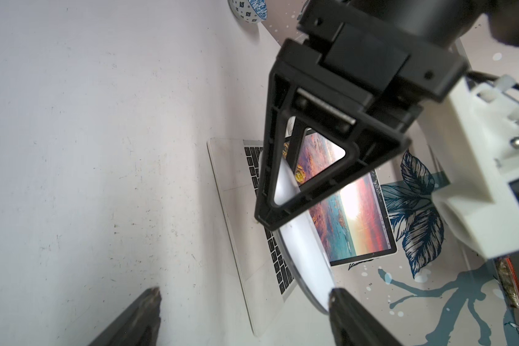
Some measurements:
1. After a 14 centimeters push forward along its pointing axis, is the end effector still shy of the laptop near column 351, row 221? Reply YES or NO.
YES
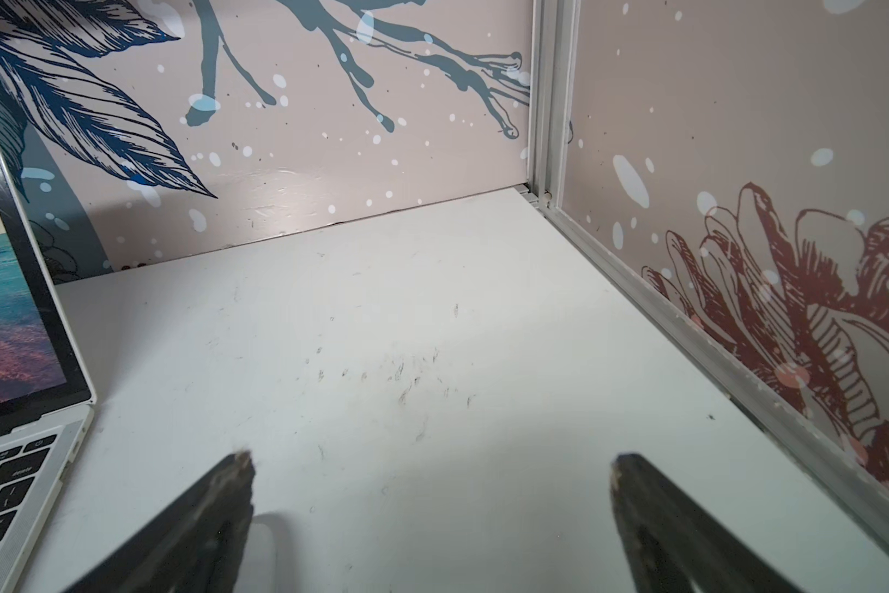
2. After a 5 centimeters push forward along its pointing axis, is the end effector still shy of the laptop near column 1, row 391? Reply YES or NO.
YES
